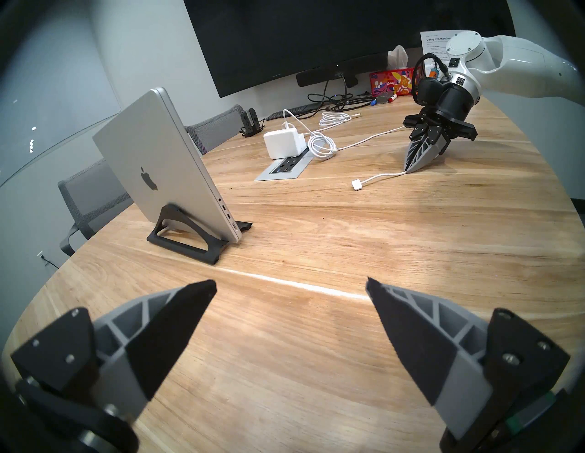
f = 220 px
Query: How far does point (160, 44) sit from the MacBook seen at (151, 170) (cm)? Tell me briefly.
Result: Roughly 178.4 centimetres.
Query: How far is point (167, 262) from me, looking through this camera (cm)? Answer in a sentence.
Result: I'd say 36.1 centimetres.
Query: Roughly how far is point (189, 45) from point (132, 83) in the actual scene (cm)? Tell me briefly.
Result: Estimated: 81.4 centimetres.
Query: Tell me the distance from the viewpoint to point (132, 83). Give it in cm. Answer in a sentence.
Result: The depth is 168.1 centimetres.
